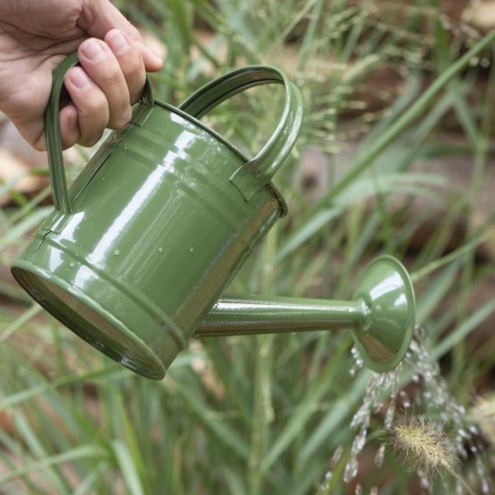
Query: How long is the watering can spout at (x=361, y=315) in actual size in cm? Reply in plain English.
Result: Lengthwise, the watering can spout at (x=361, y=315) comes in at around 13.6 cm.
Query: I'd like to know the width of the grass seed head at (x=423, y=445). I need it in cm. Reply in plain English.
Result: For the grass seed head at (x=423, y=445), the width is 2.5 cm.
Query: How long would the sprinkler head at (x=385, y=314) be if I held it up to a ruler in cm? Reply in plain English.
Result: The longest measurement of the sprinkler head at (x=385, y=314) is around 7.5 cm.
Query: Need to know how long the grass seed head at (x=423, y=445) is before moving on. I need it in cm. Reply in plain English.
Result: Tip to tip, the grass seed head at (x=423, y=445) measures about 4.4 cm.
